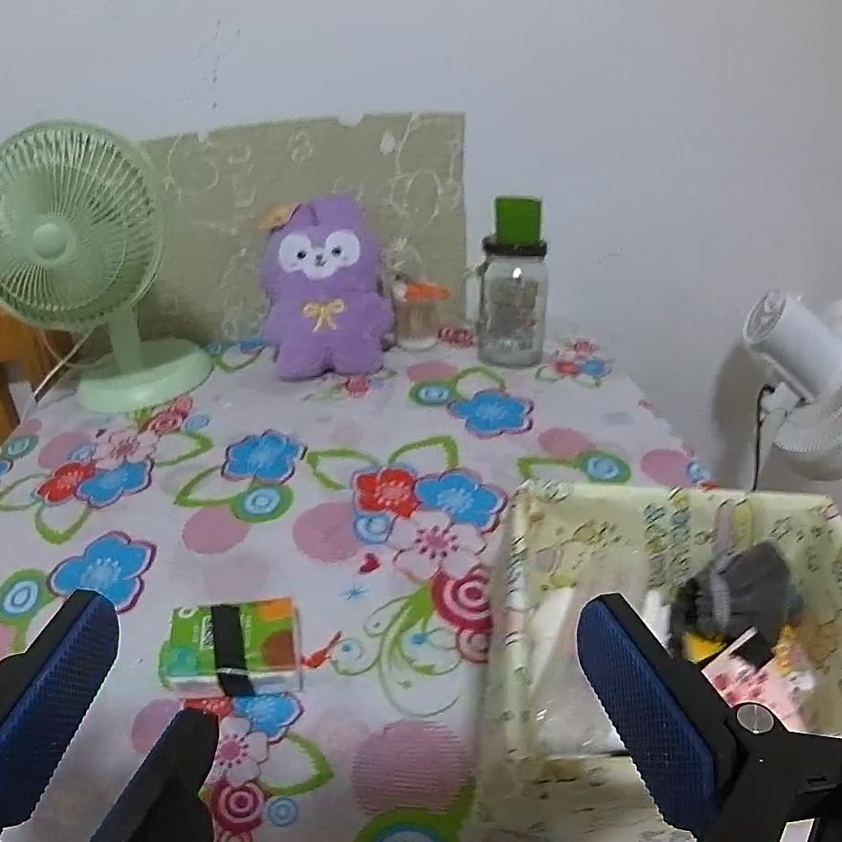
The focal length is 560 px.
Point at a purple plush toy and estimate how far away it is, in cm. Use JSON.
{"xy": [328, 318], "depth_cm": 59.1}
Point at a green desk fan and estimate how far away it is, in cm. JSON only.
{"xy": [61, 212], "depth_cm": 43.3}
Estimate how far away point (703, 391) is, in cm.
77.9
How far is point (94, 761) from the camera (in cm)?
24.4
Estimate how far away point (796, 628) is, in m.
0.226
